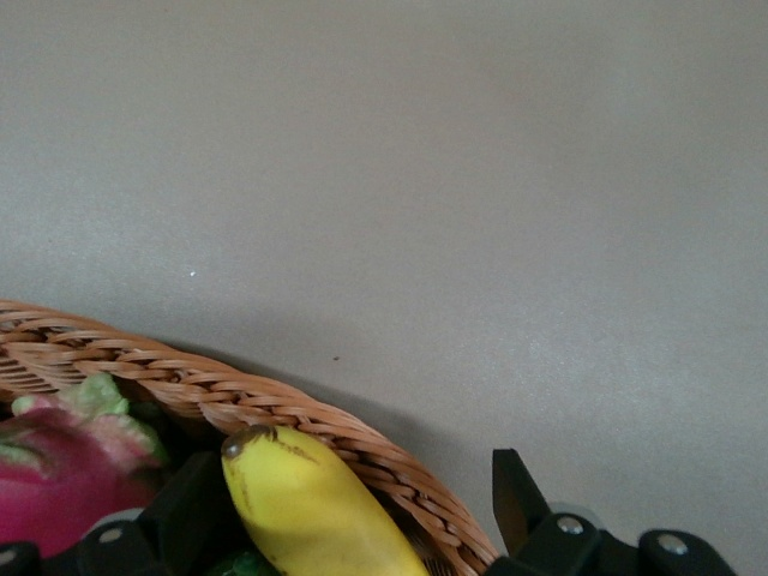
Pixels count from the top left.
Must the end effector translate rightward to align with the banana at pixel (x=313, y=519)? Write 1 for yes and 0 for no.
0

